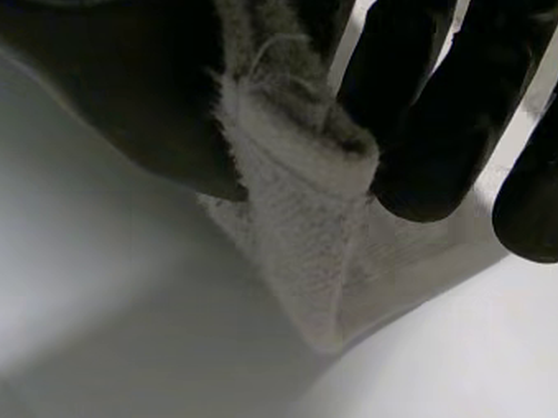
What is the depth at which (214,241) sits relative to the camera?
280 mm

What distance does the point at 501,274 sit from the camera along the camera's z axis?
396mm

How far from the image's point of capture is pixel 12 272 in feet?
0.721

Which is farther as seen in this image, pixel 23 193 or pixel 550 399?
pixel 550 399

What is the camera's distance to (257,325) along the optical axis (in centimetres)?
26.3

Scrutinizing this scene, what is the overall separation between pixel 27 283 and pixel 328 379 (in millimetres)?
121

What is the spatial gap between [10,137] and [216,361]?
0.114 metres

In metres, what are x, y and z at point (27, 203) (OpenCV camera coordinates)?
(-0.089, -0.002, 0.241)

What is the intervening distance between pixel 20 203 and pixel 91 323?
0.052 m

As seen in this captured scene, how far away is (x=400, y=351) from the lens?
298 mm

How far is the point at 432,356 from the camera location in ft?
1.011

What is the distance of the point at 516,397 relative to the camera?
323mm

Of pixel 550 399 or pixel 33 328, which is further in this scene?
pixel 550 399

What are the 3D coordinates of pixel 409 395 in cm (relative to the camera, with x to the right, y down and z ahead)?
(5.8, 8.4, 28.2)

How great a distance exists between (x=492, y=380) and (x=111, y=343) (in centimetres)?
19.9

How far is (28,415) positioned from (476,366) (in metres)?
0.218

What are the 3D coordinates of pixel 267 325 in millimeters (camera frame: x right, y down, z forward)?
(-4, 48, 266)

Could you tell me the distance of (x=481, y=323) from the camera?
34.8 centimetres

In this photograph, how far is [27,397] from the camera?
0.196 meters

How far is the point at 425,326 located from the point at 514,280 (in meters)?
0.110
